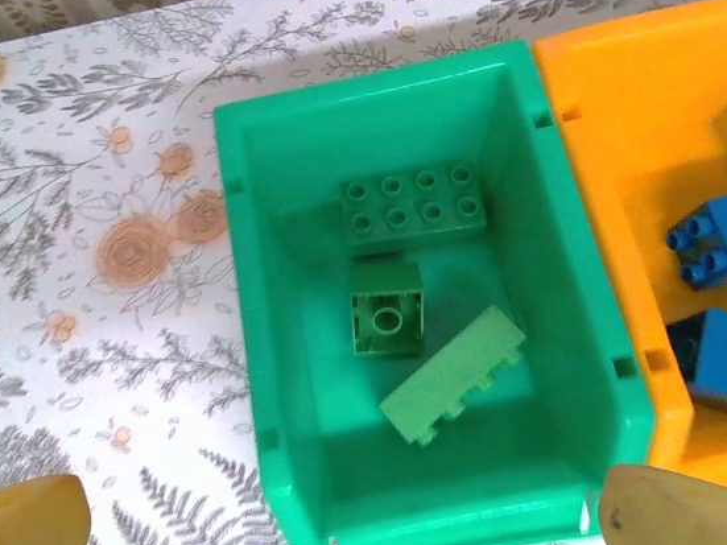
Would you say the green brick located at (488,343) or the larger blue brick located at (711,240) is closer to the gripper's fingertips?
green brick

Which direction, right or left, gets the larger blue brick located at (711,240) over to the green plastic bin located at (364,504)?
left

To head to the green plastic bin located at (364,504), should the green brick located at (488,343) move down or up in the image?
down

